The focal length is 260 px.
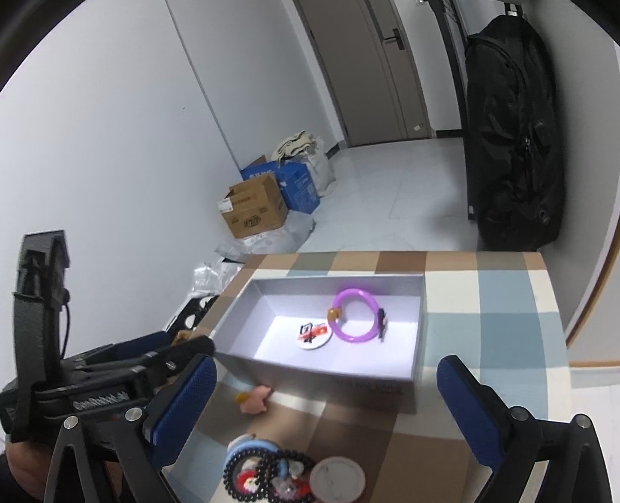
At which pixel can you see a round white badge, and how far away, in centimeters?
[314,335], 26.0 centimeters

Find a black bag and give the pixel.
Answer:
(513,145)

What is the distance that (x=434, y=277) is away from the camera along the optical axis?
27.4 centimetres

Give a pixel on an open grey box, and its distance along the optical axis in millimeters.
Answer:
[320, 374], 162 millimeters

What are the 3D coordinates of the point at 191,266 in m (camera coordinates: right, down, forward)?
(-0.540, 0.055, 1.119)

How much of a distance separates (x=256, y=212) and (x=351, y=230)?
447mm

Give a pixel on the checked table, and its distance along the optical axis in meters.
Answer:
(492,325), 0.195 meters

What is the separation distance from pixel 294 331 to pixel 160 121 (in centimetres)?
114.4

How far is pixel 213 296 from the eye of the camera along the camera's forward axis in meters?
1.075

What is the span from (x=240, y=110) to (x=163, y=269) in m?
0.994

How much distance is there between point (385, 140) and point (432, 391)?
8.204 ft

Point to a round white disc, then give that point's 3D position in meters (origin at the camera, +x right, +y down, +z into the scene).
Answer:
[337,481], at (0.017, 0.164, 0.136)

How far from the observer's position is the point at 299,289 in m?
0.266

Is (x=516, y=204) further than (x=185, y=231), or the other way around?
(x=185, y=231)

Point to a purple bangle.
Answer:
(357,314)

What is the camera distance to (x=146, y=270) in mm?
922

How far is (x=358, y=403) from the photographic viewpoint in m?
0.178

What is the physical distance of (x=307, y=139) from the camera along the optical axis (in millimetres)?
1411

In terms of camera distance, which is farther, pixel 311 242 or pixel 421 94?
pixel 421 94

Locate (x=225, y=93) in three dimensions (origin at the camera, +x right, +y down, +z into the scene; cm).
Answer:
(-48.8, -90.7, 125.6)

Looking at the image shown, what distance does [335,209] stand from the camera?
1446 millimetres

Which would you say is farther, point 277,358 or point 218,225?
point 218,225

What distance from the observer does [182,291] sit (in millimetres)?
1067
